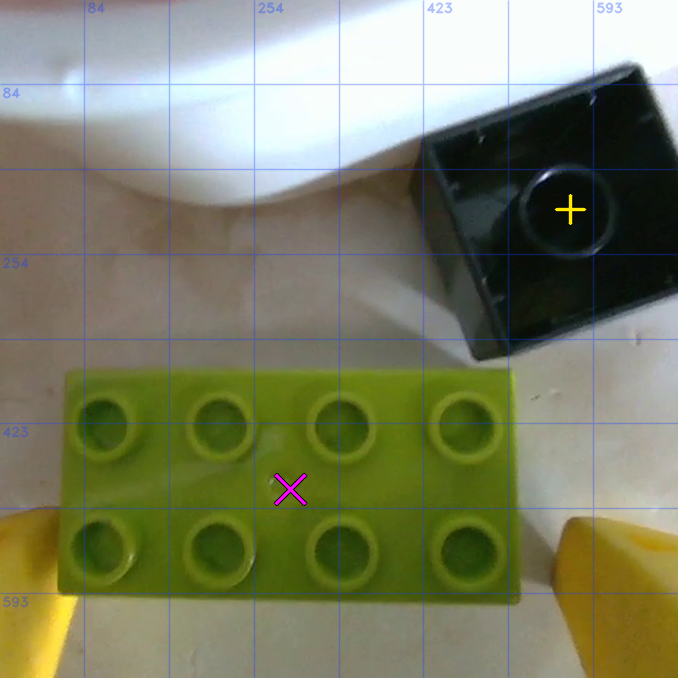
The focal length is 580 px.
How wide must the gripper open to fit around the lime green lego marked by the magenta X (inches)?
1.2 in
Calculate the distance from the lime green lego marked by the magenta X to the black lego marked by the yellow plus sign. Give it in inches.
2.1 in
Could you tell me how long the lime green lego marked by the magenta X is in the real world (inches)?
2.4 in
